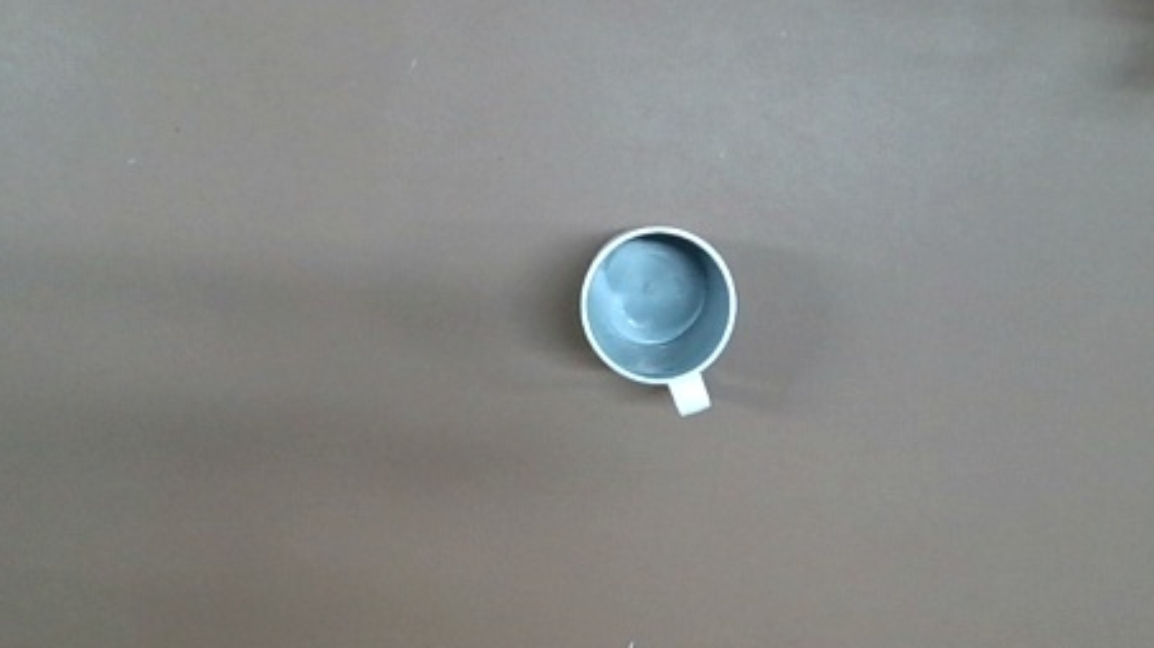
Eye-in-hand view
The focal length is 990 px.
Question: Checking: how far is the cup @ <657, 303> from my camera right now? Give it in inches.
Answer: ~23.9 in

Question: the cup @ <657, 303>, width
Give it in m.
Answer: ~0.093 m

